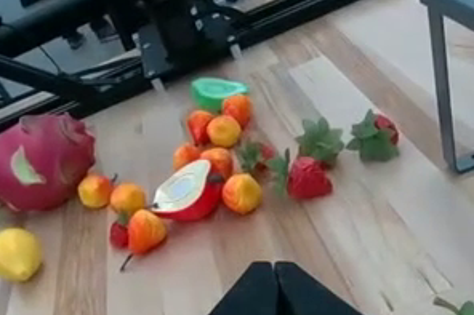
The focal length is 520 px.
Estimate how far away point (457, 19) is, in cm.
26.9
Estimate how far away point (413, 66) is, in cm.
49.3
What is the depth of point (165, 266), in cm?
39.7
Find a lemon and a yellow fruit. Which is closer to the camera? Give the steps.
Lemon: at (16, 250), depth ≈ 42.9 cm
Yellow fruit: at (221, 128), depth ≈ 48.2 cm
Comparison: 42.9 < 48.2
Closer to the camera: lemon
